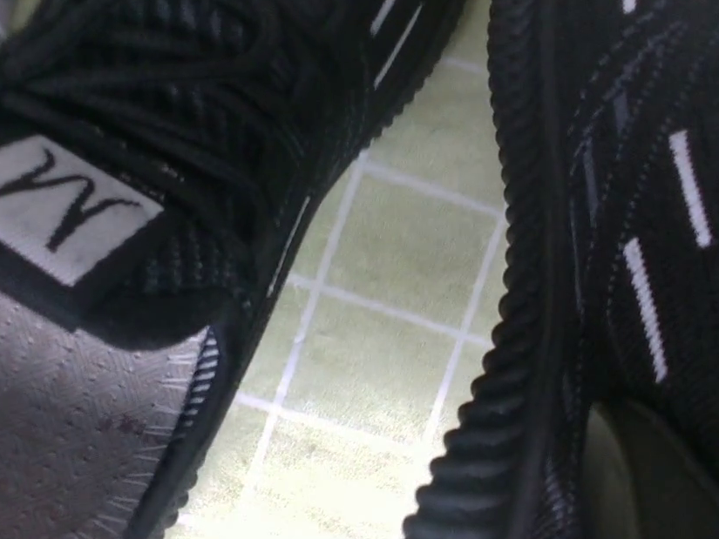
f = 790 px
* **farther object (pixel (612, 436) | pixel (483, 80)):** Pixel (483, 80).
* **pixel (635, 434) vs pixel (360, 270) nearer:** Pixel (635, 434).
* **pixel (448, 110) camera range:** 242 mm.
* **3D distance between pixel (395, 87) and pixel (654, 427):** 138 mm.
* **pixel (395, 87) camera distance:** 221 mm.
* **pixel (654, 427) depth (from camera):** 106 mm.
